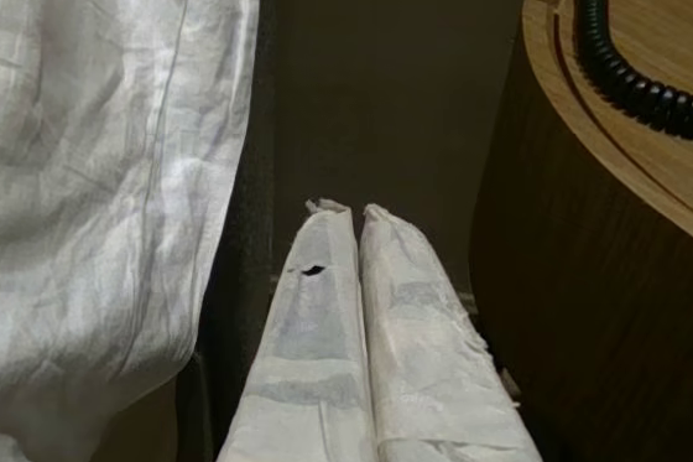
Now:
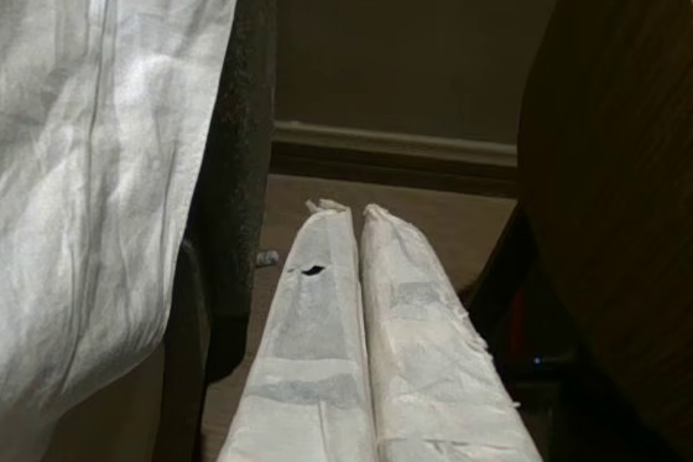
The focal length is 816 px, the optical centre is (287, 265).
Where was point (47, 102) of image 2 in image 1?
[118, 179]
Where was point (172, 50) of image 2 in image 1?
[202, 155]
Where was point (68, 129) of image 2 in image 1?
[131, 199]
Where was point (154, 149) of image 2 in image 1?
[188, 220]
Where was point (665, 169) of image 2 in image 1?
[560, 240]
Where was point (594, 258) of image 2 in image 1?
[525, 326]
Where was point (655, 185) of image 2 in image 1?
[556, 255]
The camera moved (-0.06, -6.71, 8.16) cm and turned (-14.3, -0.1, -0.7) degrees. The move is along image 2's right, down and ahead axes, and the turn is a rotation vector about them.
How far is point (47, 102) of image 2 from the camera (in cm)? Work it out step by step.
In image 1: (118, 179)
Lens distortion: small
With the camera's turn undone = (118, 179) rotated by (14.3, 0.1, 0.7) degrees = (112, -39)
Shift in y = -39 - 102 = -141 px
Pixels from centre = -39 - 265 = -304 px
Depth = (focal length * move down - pixels from centre * move ahead) / shift = (816 * (-6.71) - (-304) * 8.16) / (-141) = (-5475.36 - (-2480.64)) / (-141) = -2994.72 / (-141) = 21.2 cm
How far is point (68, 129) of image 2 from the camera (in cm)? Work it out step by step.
In image 1: (131, 199)
Lens distortion: small
With the camera's turn undone = (131, 199) rotated by (14.3, 0.1, 0.7) degrees = (126, -17)
Shift in y = -17 - 129 = -146 px
Pixels from centre = -17 - 265 = -282 px
Depth = (focal length * move down - pixels from centre * move ahead) / shift = (816 * (-6.71) - (-282) * 8.16) / (-146) = (-5475.36 - (-2301.12)) / (-146) = -3174.24 / (-146) = 21.7 cm
